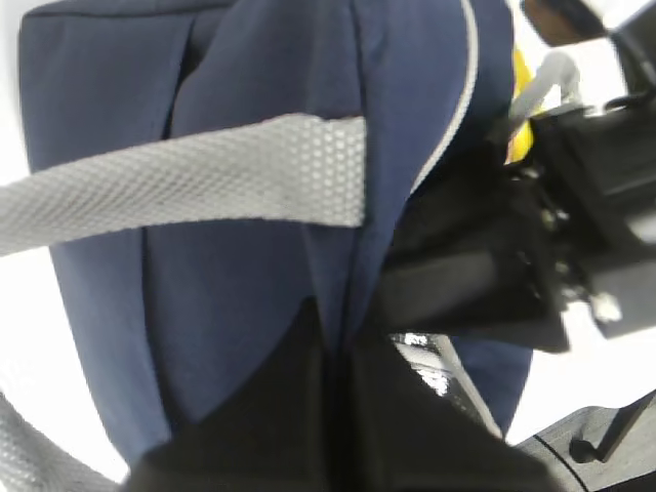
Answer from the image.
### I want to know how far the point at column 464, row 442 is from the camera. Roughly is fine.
That's 6 centimetres.

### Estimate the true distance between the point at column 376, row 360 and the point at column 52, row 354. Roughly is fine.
That's roughly 28 centimetres.

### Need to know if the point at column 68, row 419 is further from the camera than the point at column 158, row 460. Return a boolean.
True

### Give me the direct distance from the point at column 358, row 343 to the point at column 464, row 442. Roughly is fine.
It's about 3 centimetres.

